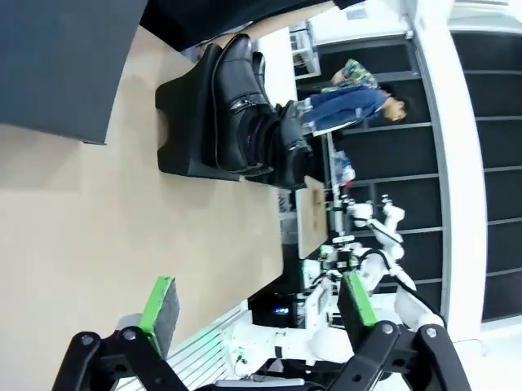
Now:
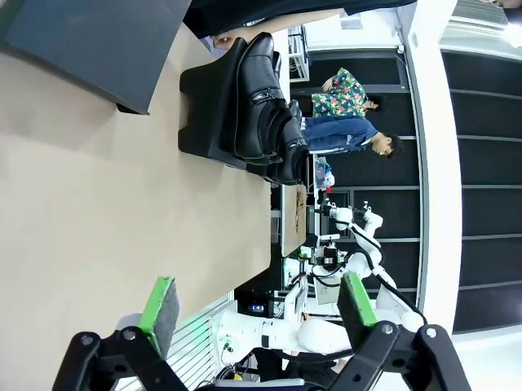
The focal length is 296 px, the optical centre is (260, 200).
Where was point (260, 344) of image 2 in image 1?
[274, 355]
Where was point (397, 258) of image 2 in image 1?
[421, 249]
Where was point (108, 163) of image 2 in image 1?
[76, 197]
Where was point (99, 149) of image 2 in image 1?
[65, 184]
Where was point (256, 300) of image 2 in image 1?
[280, 303]
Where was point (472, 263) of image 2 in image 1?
[498, 249]
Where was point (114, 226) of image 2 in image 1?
[90, 259]
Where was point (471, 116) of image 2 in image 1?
[485, 98]
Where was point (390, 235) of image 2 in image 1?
[413, 226]
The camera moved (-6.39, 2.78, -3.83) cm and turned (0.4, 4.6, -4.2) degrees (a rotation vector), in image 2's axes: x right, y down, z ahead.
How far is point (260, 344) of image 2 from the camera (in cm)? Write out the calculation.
Same point in image 1: (274, 355)
Lens distortion: too large to triangulate
Estimated depth ≈ 95.1 cm
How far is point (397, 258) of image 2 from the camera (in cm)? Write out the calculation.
Same point in image 1: (421, 249)
Lens distortion: too large to triangulate
Estimated depth ≈ 451.4 cm
